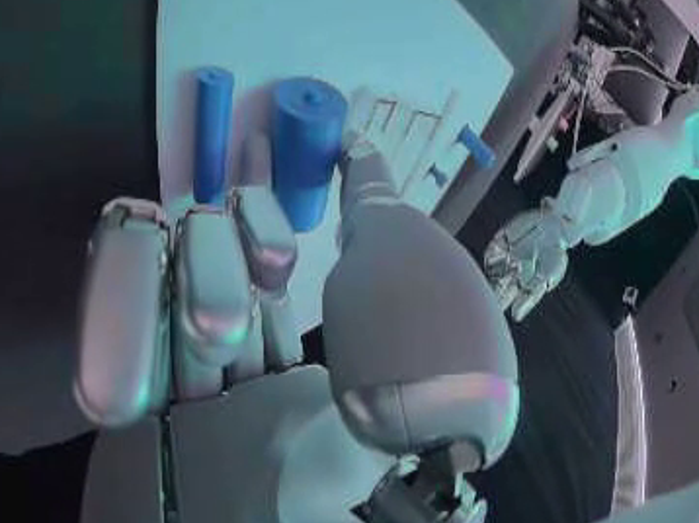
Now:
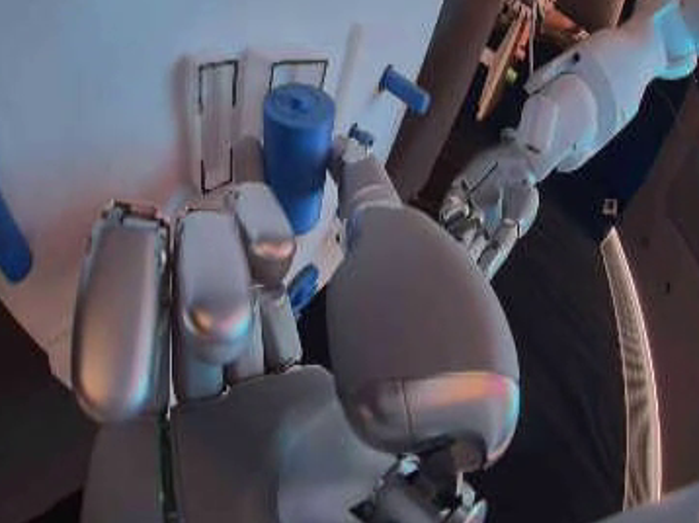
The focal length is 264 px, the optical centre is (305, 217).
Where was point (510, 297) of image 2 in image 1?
[523, 358]
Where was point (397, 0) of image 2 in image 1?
[482, 72]
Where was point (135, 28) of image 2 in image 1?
[343, 52]
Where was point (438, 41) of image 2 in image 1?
[501, 106]
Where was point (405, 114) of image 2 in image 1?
[465, 160]
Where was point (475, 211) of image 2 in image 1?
[513, 262]
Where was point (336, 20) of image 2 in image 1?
[444, 82]
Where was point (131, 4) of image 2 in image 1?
[346, 35]
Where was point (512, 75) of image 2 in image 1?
[553, 143]
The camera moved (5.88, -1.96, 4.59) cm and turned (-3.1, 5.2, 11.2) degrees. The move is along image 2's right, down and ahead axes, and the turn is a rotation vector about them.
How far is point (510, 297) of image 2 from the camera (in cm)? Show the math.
In image 1: (523, 358)
Lens distortion: too large to triangulate
Depth ~ 102.7 cm
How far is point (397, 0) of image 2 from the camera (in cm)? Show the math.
In image 1: (482, 72)
Lens distortion: too large to triangulate
Depth ~ 18.2 cm
